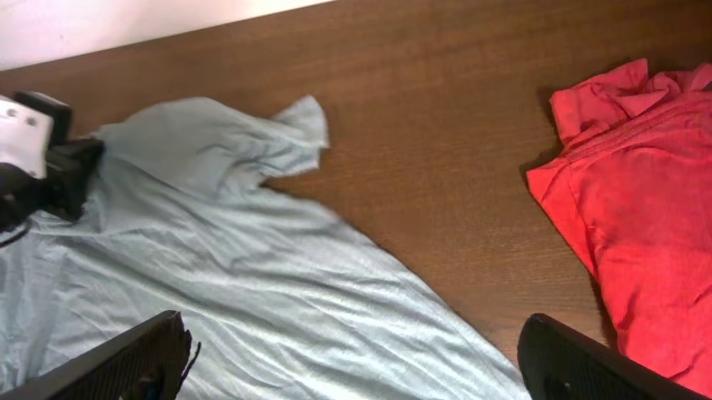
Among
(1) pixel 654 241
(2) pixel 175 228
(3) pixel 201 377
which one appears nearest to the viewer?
(1) pixel 654 241

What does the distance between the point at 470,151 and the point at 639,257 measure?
18.7 cm

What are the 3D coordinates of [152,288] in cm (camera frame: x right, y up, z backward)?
(-22.9, -10.3, -41.1)

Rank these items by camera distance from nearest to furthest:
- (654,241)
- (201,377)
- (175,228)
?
(654,241), (201,377), (175,228)

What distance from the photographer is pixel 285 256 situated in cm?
39.8

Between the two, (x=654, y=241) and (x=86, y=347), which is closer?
(x=654, y=241)

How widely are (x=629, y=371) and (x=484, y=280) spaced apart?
31.9 centimetres

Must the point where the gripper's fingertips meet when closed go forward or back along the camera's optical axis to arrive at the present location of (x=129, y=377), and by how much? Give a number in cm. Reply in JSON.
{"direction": "back", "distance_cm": 2.3}

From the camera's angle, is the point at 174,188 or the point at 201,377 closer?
the point at 201,377

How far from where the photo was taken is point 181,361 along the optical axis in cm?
9.4

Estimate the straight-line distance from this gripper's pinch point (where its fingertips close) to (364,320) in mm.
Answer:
291

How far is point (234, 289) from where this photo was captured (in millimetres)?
399

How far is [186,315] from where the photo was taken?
0.399 meters

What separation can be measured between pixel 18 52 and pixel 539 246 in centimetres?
71.1

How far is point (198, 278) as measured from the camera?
406 millimetres

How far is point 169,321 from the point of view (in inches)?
3.44

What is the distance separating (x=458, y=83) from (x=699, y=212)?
0.871 feet

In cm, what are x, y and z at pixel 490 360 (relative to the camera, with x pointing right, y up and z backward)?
(13.3, -15.7, -34.7)

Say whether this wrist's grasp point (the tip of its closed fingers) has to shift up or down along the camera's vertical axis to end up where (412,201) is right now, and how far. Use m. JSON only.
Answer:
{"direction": "up", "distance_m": 0.032}

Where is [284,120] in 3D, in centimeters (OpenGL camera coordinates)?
(-8.3, 9.4, -43.5)

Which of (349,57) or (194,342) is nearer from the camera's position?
(194,342)

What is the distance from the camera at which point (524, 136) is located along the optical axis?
39.5 centimetres

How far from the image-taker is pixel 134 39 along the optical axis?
496 millimetres

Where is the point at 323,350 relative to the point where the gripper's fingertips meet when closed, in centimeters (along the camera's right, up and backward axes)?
(-3.0, -12.1, -27.5)

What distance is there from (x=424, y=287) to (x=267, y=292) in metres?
0.168

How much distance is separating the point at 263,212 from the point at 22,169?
0.783ft

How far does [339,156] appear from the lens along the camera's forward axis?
420mm
